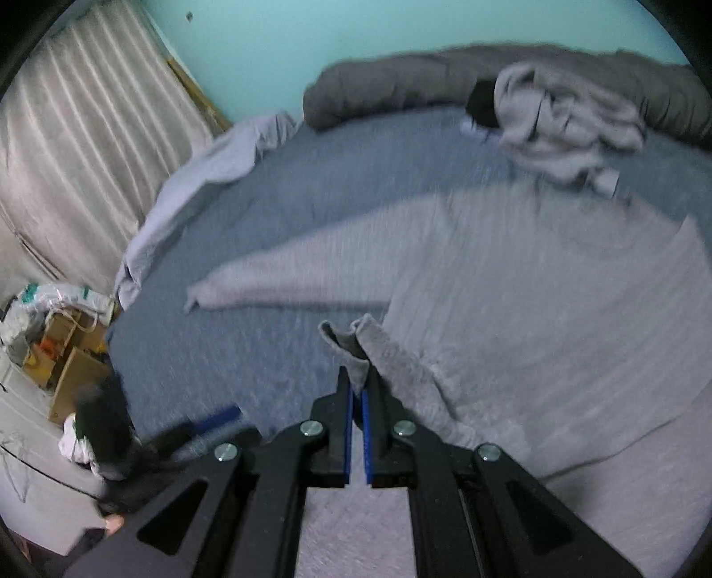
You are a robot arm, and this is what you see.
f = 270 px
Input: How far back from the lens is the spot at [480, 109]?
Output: 464 mm.
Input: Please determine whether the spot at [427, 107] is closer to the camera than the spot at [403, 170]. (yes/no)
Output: No.
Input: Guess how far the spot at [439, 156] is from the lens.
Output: 474 mm.
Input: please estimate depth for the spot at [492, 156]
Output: 414 mm.
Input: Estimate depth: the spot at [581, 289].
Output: 207 mm.
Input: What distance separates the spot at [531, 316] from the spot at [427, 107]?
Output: 773 mm.
